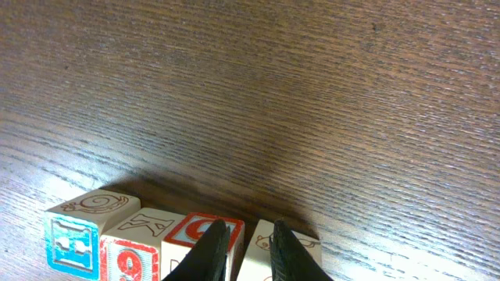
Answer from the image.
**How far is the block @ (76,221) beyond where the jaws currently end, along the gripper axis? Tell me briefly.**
Something like 0.6 inches.

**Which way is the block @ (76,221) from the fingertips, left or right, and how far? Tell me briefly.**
My estimate is 3.0 inches to the left.

